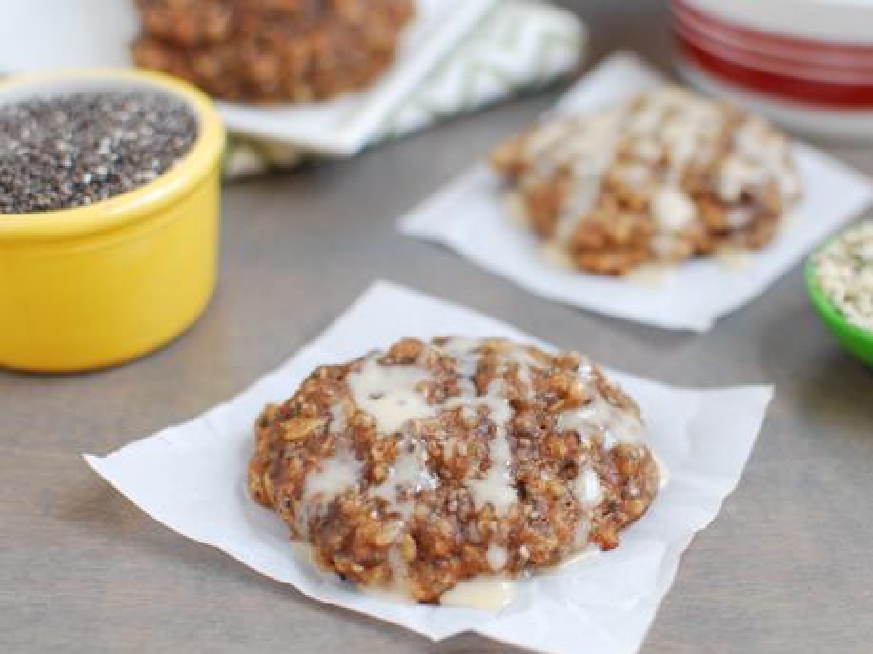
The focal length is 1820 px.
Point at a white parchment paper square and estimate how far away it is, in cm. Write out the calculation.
Position in the image: (548, 603)
Edge pixels: (90, 460), (708, 523)
Apparent size = √((708 − 90)² + (523 − 460)²) = 621 px
True size ≈ 11.7 cm
Depth = focal length × true size / apparent size = 1820 × 11.7 / 621 = 34.3 cm
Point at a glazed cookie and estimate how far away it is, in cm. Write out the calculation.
Position in the image: (454, 464)
Edge pixels: (248, 475), (652, 456)
Apparent size = √((652 − 248)² + (475 − 456)²) = 404 px
True size ≈ 7.4 cm
Depth = focal length × true size / apparent size = 1820 × 7.4 / 404 = 33.3 cm
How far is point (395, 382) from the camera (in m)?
0.344
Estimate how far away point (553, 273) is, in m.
0.416
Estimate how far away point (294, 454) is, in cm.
33.5
